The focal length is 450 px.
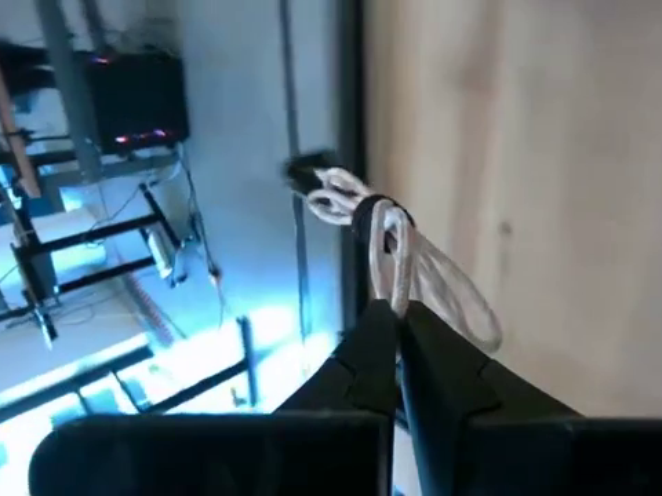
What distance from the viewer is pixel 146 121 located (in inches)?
97.78

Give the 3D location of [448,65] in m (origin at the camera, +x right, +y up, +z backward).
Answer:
(0.070, 0.108, -0.260)

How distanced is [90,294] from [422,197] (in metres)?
3.763

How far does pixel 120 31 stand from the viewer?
2.583 meters

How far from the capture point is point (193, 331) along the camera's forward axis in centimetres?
363.4

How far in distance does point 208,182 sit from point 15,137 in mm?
952

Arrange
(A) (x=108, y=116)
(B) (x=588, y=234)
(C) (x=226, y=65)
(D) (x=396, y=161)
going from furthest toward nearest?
(A) (x=108, y=116) > (C) (x=226, y=65) > (D) (x=396, y=161) > (B) (x=588, y=234)

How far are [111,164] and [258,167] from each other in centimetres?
102.2

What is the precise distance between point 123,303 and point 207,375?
3.070 ft

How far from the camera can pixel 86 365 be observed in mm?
3618

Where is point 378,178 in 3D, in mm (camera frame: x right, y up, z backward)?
(36, 52, -334)

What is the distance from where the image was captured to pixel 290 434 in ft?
0.113

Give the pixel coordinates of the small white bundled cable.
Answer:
(393, 262)

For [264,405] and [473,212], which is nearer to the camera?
[473,212]

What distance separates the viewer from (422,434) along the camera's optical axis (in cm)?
7.7

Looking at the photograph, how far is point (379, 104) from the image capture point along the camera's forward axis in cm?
31.2

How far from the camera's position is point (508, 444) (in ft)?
0.149

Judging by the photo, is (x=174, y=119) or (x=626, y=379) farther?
(x=174, y=119)
